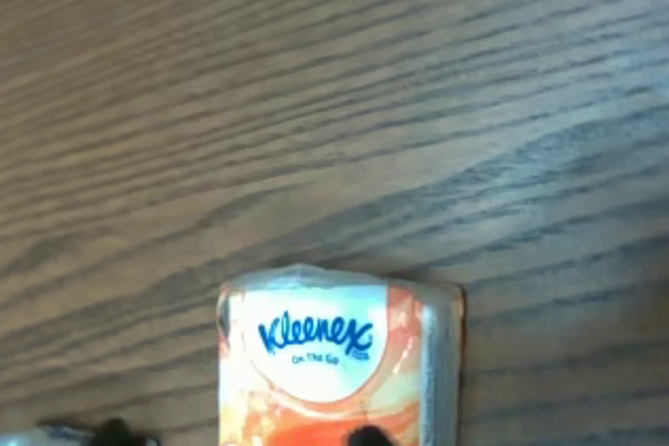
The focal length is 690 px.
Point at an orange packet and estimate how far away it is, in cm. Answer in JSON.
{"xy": [339, 339], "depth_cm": 13.6}
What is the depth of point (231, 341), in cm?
14.9
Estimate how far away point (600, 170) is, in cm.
14.7
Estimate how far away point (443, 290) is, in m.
0.16
